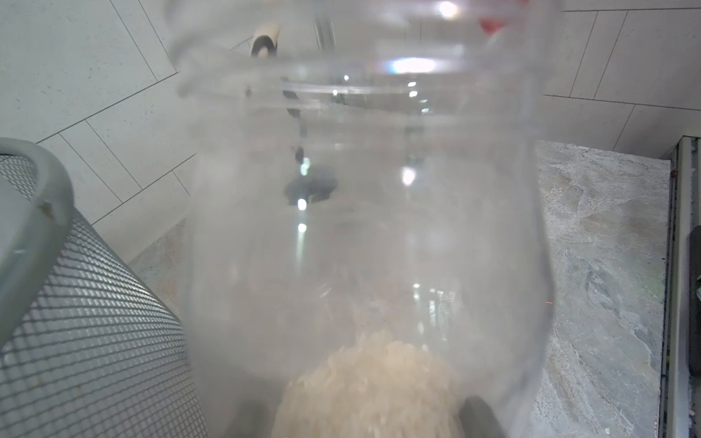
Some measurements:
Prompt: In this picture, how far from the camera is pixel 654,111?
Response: Estimated at 484 millimetres.

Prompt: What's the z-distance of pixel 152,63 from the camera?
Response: Somewhere near 519 millimetres.

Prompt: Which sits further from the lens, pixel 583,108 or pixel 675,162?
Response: Pixel 583,108, by depth.

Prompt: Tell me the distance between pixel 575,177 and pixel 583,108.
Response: roughly 165 millimetres

